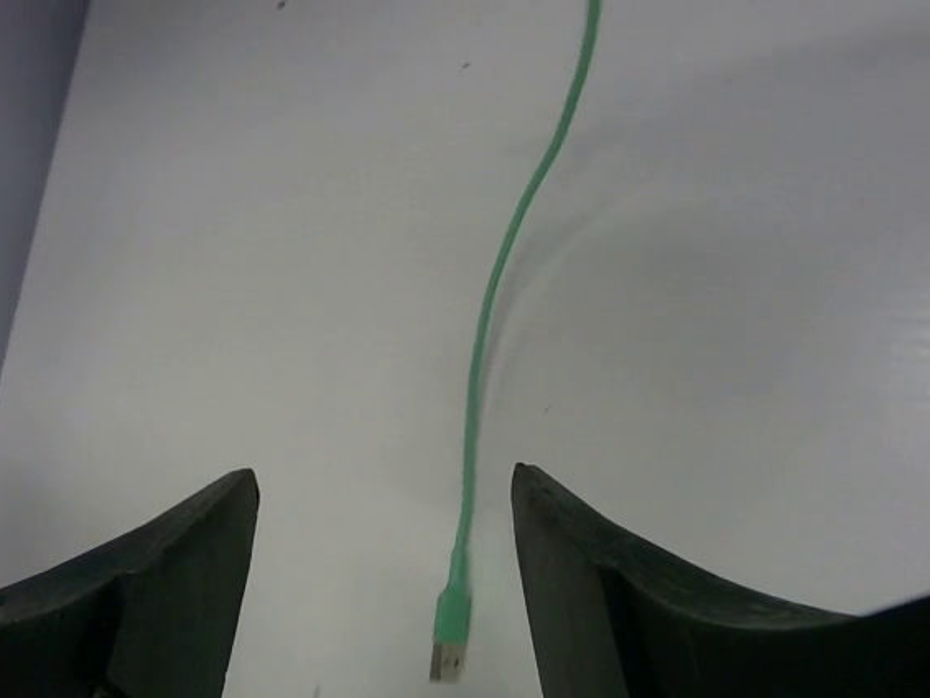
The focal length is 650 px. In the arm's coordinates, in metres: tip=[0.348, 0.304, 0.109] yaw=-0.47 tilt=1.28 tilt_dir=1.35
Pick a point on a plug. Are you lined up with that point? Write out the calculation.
Plug: pixel (448, 660)
Where the gripper would land if lowered vertically: (552, 520)
Error right in the image ≈ -0.044 m
Error up in the image ≈ -0.044 m
Image right, in the arm's axes = (cos(yaw), sin(yaw)) = (cos(-0.47), sin(-0.47)) = (0.892, -0.453)
Image up, in the arm's axes = (-sin(yaw), cos(yaw)) = (0.453, 0.892)
Move = error right · image right + error up · image up = -0.044 · (0.892, -0.453) + (-0.044) · (0.453, 0.892) = (-0.059, -0.019) m
Goal = tip + move = (0.348, 0.304) + (-0.059, -0.019) = (0.289, 0.285) m
Distance to move = √((-0.059)² + (-0.019)²) = 0.062 m
Lined up (within 0.02 m)? 0.062 ≥ 0.02, so no
